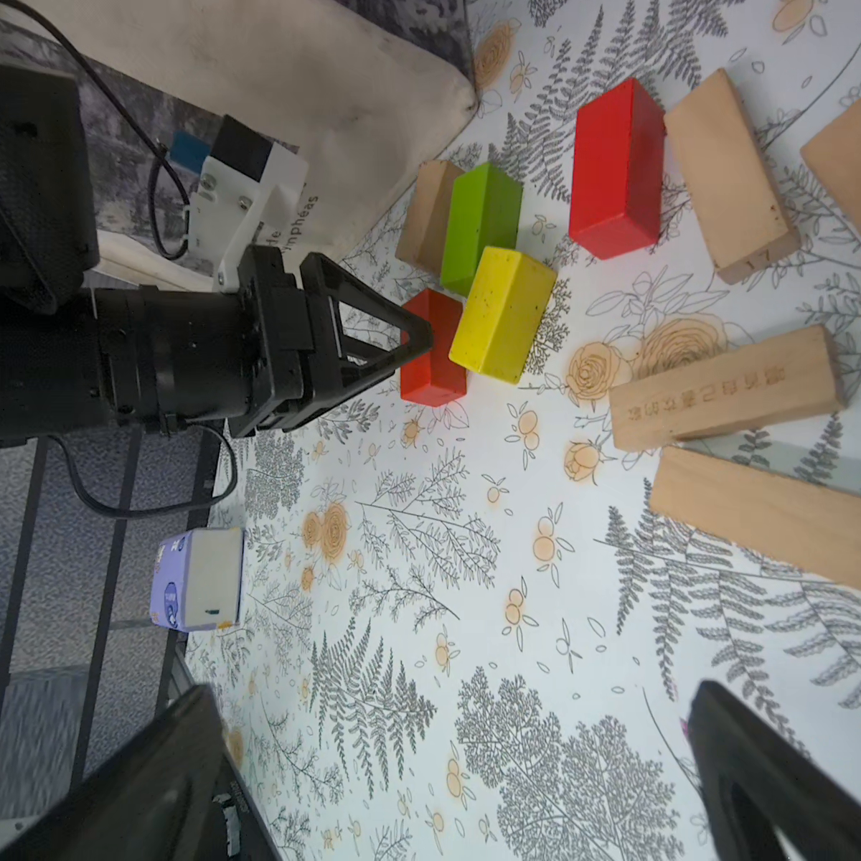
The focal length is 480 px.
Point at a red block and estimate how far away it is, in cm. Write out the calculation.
Position in the image: (620, 130)
Opposite edges: (574, 166), (662, 171)
Size in the image = √((662 − 574)² + (171 − 166)²) = 88 px
Actual size ≈ 3.7 cm
Depth = focal length × actual size / size in the image = 480 × 3.7 / 88 = 20.2 cm
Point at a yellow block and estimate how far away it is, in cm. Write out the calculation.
Position in the image: (510, 291)
Opposite edges: (467, 302), (538, 325)
Size in the image = √((538 − 467)² + (325 − 302)²) = 75 px
Actual size ≈ 3.9 cm
Depth = focal length × actual size / size in the image = 480 × 3.9 / 75 = 25.0 cm
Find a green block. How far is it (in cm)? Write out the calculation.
Position in the image: (486, 195)
Opposite edges: (476, 270), (491, 163)
Size in the image = √((491 − 476)² + (270 − 163)²) = 108 px
Actual size ≈ 5.6 cm
Depth = focal length × actual size / size in the image = 480 × 5.6 / 108 = 24.9 cm
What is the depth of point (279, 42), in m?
0.273
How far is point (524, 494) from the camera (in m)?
0.249
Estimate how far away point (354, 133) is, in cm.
33.5
